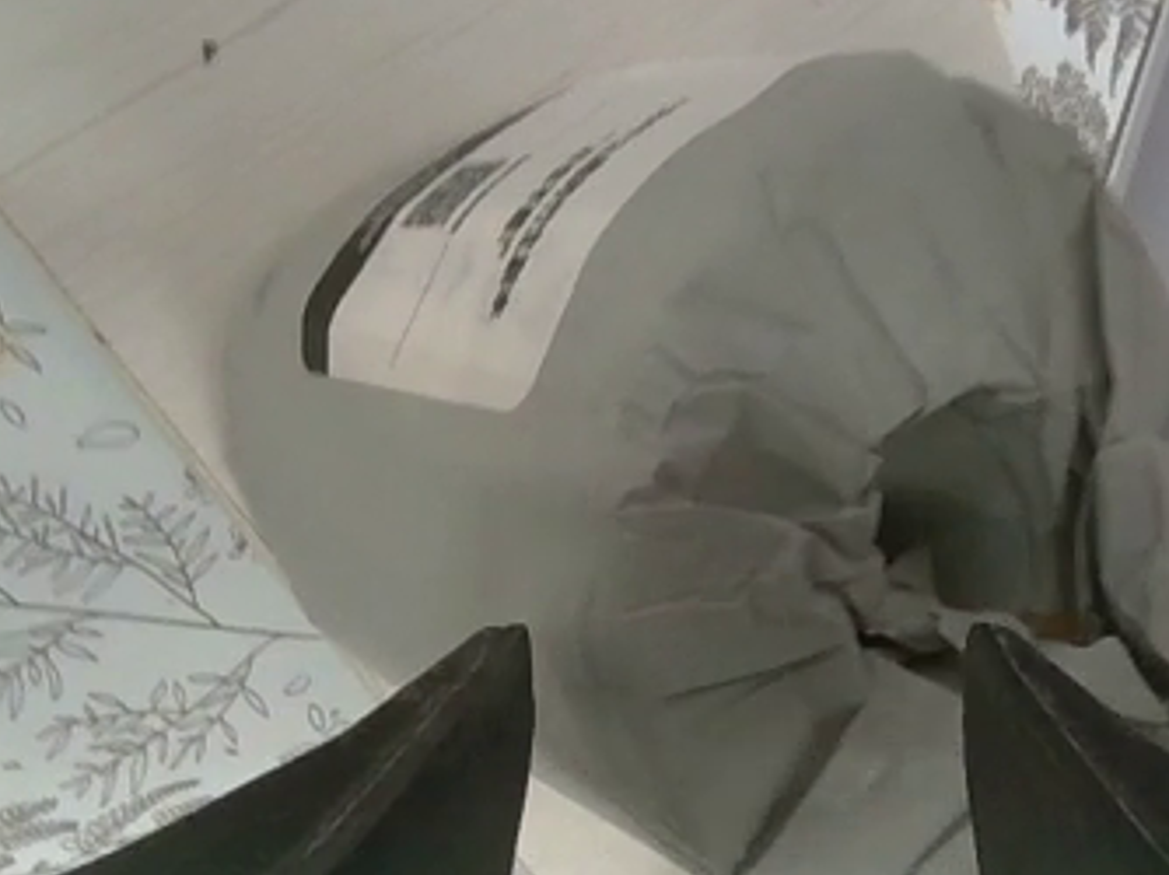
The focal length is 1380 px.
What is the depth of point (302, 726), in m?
0.312
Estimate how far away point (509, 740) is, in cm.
13.2
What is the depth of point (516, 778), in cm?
13.7
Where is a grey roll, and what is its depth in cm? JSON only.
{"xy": [687, 428], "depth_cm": 15.2}
